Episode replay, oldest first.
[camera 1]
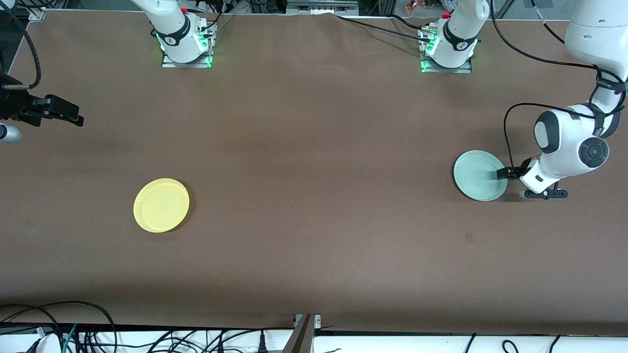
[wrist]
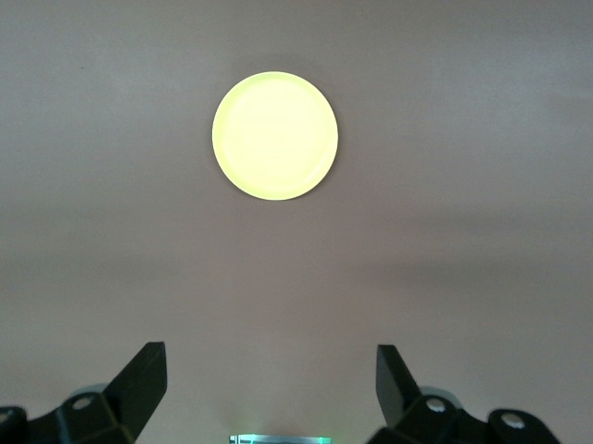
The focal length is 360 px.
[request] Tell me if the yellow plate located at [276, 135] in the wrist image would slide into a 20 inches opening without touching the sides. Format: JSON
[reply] {"result": true}
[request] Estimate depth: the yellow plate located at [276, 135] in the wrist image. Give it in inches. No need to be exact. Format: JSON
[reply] {"result_in": 21}
